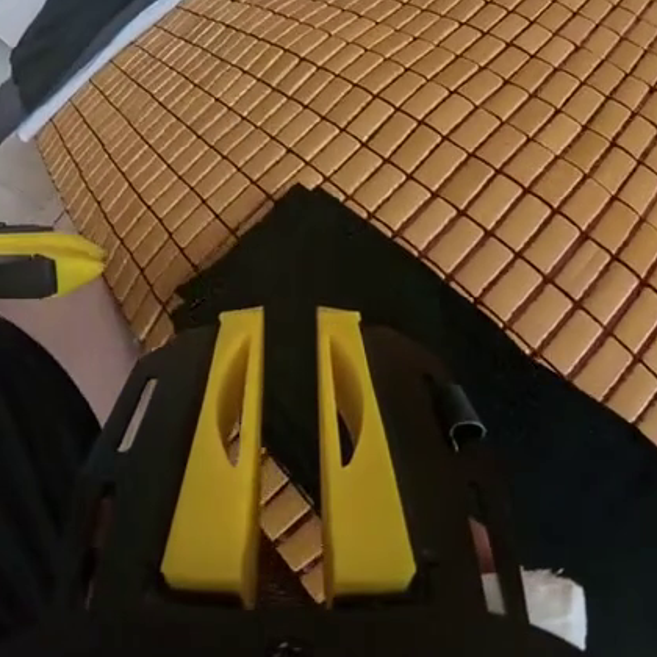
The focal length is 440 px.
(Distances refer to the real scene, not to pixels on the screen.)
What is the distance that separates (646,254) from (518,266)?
84 millimetres

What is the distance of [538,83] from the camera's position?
27.9cm

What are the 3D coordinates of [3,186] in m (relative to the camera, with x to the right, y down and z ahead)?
(-0.874, -0.378, 0.942)

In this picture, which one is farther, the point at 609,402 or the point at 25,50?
the point at 25,50

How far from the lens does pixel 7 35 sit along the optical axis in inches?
23.30

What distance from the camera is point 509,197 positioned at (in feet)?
0.85

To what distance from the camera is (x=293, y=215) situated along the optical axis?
299 mm

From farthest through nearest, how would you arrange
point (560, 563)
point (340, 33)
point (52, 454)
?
point (340, 33)
point (52, 454)
point (560, 563)

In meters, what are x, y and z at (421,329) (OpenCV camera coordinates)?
(0.054, 0.001, 0.253)

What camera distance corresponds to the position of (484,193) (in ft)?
0.87

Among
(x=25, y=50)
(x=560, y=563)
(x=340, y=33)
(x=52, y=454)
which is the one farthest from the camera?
(x=25, y=50)

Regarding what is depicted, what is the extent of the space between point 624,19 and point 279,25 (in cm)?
32.5

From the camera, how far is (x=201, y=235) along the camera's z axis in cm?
32.3

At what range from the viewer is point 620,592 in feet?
0.59

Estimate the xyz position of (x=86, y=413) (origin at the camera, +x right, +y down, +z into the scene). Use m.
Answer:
(-0.182, 0.066, 0.297)

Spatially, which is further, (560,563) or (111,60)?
(111,60)

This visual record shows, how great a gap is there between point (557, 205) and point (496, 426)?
0.464ft

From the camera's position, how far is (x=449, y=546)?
2.50 inches

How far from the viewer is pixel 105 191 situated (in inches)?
15.18

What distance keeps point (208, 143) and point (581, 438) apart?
1.167 feet

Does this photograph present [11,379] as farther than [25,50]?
No

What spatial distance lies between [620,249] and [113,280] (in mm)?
387

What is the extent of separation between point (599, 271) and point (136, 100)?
46.9 centimetres
